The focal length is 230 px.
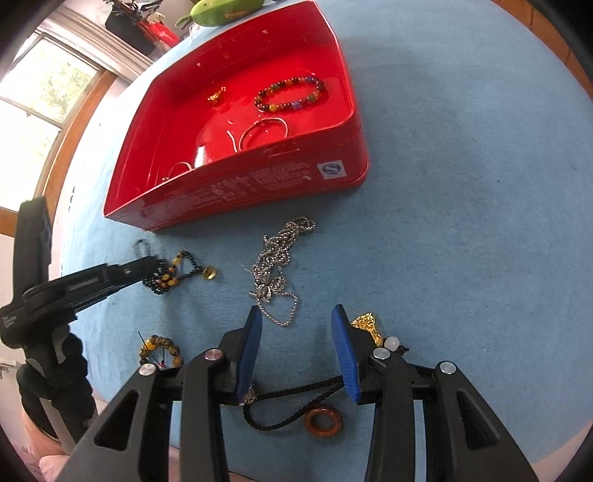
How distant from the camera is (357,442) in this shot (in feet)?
0.408

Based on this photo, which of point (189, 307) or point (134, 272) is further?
point (189, 307)

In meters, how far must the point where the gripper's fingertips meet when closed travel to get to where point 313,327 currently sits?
0.030

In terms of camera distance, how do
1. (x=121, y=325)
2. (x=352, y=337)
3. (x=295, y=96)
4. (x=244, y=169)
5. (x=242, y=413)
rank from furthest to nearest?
(x=121, y=325), (x=295, y=96), (x=242, y=413), (x=244, y=169), (x=352, y=337)

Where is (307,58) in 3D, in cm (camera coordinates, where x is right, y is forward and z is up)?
(1.2, 19.5, 22.8)

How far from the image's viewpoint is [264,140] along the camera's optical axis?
18.9 cm

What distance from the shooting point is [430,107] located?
0.141 meters

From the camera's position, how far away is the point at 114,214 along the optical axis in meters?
0.163

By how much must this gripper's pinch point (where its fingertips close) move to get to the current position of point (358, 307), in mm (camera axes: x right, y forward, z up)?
(39, 15, 0)

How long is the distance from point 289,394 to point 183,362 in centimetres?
11.4

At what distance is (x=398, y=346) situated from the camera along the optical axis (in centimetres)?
12.8

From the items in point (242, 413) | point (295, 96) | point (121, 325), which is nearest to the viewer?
point (242, 413)

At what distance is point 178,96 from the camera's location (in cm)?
24.8

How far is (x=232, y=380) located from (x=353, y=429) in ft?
0.420

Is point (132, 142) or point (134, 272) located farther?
point (132, 142)

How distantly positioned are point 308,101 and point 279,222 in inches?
4.70

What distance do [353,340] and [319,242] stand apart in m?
0.085

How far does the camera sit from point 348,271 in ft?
0.492

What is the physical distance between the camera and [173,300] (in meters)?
0.201

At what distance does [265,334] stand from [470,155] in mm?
213

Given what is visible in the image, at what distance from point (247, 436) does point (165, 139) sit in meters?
0.360

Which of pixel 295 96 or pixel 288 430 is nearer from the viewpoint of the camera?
pixel 288 430

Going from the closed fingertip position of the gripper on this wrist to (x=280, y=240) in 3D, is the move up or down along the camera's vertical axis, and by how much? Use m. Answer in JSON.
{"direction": "up", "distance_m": 0.045}

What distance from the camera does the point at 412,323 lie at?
0.130 metres

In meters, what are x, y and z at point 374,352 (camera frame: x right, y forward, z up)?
(0.029, 0.076, -0.037)

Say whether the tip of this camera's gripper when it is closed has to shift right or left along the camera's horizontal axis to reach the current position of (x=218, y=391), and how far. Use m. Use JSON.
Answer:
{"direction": "left", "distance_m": 0.025}

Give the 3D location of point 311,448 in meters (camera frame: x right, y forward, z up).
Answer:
(0.012, 0.134, -0.160)
